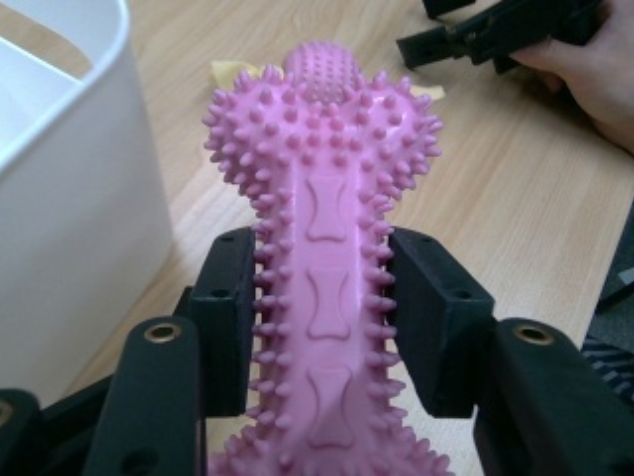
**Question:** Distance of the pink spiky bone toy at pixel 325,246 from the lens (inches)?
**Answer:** ~3.2 in

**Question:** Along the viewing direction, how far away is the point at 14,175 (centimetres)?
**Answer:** ~9.7 cm

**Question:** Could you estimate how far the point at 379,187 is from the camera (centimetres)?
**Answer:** ~9.0 cm

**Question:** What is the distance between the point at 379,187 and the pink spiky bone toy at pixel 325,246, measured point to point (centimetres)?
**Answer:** ~1.9 cm

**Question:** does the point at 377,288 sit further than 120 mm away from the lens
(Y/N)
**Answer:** N

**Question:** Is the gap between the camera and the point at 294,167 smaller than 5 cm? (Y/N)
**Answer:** N

